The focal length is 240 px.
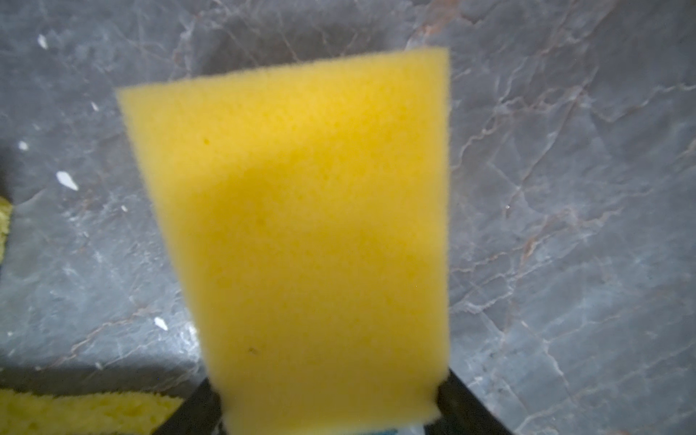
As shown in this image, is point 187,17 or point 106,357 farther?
point 106,357

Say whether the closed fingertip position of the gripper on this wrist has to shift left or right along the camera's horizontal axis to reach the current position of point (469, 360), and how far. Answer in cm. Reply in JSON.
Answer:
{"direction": "right", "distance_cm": 6.3}

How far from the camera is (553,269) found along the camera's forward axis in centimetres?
10.1

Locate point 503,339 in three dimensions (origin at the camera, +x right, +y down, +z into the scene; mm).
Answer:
(76, 51, 108)

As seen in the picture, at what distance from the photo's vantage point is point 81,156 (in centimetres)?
8.0

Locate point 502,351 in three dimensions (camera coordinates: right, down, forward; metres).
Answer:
(0.077, 0.056, 0.109)

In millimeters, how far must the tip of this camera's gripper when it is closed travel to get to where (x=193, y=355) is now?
56

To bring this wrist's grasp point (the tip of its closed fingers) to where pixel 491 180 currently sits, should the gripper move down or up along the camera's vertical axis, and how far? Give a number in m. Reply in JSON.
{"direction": "up", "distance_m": 0.063}

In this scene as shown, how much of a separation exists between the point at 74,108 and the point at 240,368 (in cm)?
9.2

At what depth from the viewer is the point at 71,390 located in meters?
0.100

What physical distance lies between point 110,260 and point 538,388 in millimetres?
191

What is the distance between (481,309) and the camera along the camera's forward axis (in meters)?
0.103

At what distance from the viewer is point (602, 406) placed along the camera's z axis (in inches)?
4.75

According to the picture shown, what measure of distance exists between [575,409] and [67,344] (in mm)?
229

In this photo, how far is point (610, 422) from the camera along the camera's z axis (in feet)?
0.405

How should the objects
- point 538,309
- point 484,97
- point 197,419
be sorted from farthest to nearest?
point 538,309 → point 484,97 → point 197,419

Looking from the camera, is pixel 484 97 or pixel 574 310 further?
pixel 574 310

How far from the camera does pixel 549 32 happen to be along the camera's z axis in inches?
3.13

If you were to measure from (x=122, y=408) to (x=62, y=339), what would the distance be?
0.035 meters

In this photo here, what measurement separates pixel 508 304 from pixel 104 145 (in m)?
0.162

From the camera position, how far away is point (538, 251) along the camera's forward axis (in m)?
0.098

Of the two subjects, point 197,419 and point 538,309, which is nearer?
point 197,419

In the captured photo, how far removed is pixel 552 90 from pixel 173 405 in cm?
18.2

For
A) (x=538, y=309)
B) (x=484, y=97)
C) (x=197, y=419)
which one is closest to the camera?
(x=197, y=419)

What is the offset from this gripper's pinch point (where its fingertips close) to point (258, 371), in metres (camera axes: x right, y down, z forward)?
(-0.021, -0.008, -0.023)

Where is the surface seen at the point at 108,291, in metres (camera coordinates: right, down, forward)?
(-0.084, 0.026, 0.092)

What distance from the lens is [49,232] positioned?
8.5cm
